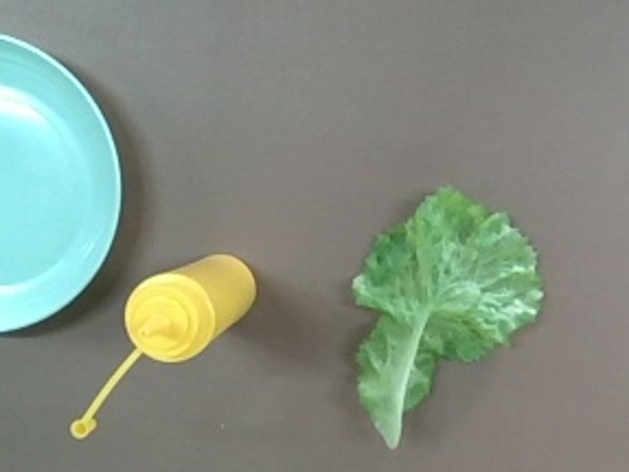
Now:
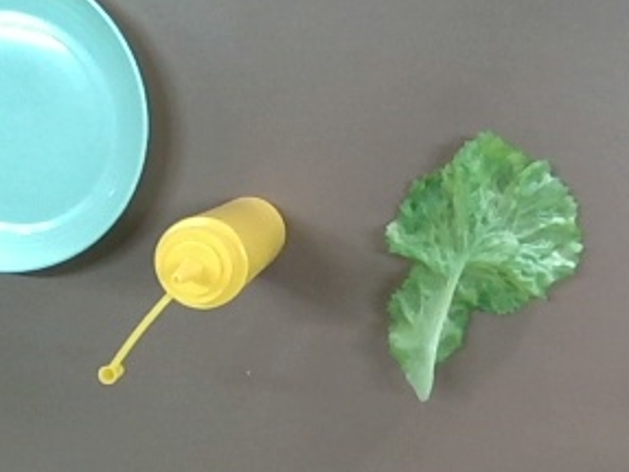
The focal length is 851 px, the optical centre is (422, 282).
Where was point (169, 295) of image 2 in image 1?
[139, 349]
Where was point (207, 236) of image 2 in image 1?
[174, 291]
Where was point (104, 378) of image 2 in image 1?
[76, 433]
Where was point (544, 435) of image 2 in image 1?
out of view
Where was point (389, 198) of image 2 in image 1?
[355, 252]
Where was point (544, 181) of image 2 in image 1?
[503, 232]
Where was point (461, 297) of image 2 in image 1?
[427, 346]
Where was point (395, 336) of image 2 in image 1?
[364, 386]
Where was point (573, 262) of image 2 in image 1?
[534, 309]
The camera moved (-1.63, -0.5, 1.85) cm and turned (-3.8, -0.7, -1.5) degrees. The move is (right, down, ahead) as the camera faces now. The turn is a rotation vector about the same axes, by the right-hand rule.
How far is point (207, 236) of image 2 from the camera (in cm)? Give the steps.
Match in image 1: (174, 291)
Lens distortion: small
With the camera's turn undone = (174, 291) rotated by (3.8, 0.7, 1.5) degrees = (185, 228)
Shift in x = 185 - 207 = -22 px
Pixels from centre = 185 - 422 = -237 px
Depth = (focal length × move right - pixels from centre × move ahead) / shift = (851 × (-1.63) - (-237) × 1.85) / (-22) = (-1387.13 - (-438.45)) / (-22) = -948.68 / (-22) = 43.1 cm
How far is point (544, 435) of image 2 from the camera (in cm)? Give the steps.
Match in image 1: out of view, so can't triangulate
Depth by eye ≈ 59.4 cm
